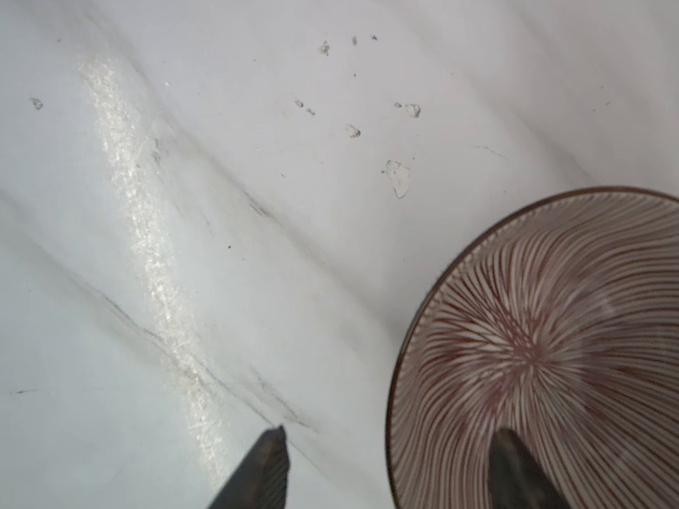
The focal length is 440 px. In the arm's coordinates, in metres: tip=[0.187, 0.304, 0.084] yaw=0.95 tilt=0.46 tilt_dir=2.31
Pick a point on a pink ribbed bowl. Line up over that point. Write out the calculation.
Pink ribbed bowl: pixel (623, 350)
Going straight down, the gripper lands at: (359, 341)
Error right in the image ≈ 0.092 m
Error up in the image ≈ -0.001 m
Image right, in the arm's axes = (cos(yaw), sin(yaw)) = (cos(0.95), sin(0.95)) = (0.582, 0.813)
Image up, in the arm's axes = (-sin(yaw), cos(yaw)) = (-0.813, 0.582)
Move = error right * image right + error up * image up = 0.092 * (0.582, 0.813) + (-0.001) * (-0.813, 0.582) = (0.054, 0.074) m
Goal = tip + move = (0.187, 0.304) + (0.054, 0.074) = (0.241, 0.378) m
Distance to move = sqrt(0.054^2 + 0.074^2) = 0.092 m
Lined up before moving (within 0.02 m)? 0.092 >= 0.02, so no
